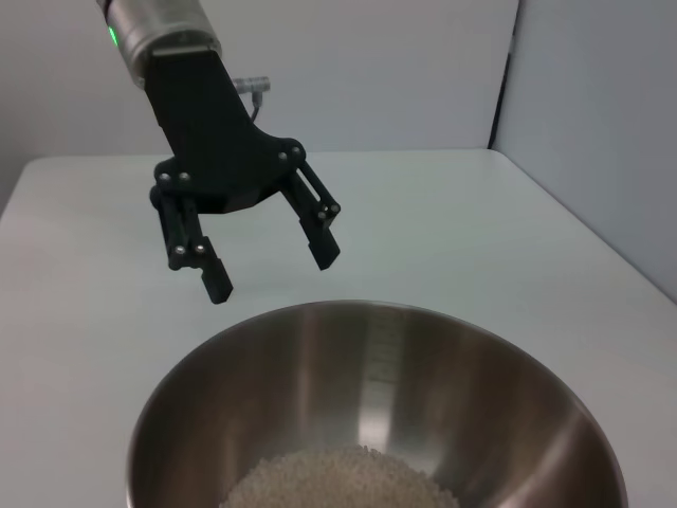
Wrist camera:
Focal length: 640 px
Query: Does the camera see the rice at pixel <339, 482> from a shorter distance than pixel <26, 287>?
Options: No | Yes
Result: Yes
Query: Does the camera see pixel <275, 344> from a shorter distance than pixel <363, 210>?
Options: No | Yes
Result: Yes
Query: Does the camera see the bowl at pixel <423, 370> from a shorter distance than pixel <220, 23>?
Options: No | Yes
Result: Yes
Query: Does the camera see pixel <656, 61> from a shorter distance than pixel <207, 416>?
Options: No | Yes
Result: No
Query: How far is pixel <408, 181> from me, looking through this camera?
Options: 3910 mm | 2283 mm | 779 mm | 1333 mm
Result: 779 mm
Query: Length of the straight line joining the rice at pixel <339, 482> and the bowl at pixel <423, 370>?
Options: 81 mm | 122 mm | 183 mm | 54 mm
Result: 81 mm
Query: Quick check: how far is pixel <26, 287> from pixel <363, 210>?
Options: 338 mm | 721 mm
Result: 338 mm
